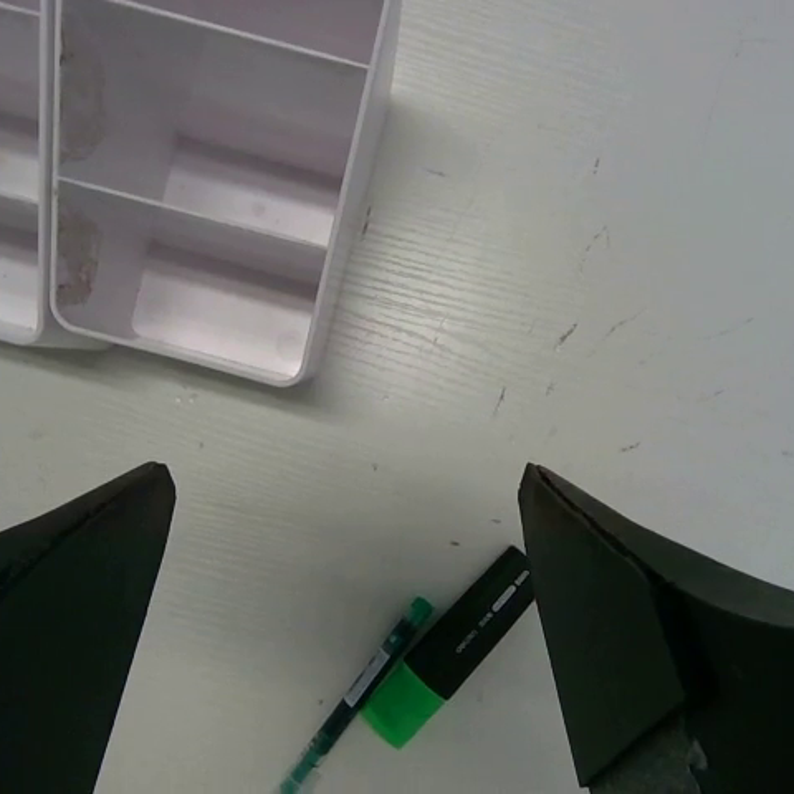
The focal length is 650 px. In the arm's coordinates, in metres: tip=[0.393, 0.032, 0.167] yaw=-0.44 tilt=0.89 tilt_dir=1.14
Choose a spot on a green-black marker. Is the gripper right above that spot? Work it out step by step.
Green-black marker: at (399, 640)
Where the gripper would land: (363, 444)
Error right in the image: about 0.017 m
Error up in the image: about -0.090 m
Image right, in the arm's axes = (cos(yaw), sin(yaw)) = (cos(-0.44), sin(-0.44)) = (0.905, -0.426)
Image up, in the arm's axes = (-sin(yaw), cos(yaw)) = (0.426, 0.905)
Move = error right * image right + error up * image up = 0.017 * (0.905, -0.426) + (-0.090) * (0.426, 0.905) = (-0.023, -0.089) m
New position = tip + move = (0.393, 0.032) + (-0.023, -0.089) = (0.370, -0.057) m
Length of the move = sqrt((-0.023)^2 + (-0.089)^2) = 0.092 m
Lined up (within 0.02 m)? 0.092 >= 0.02, so no
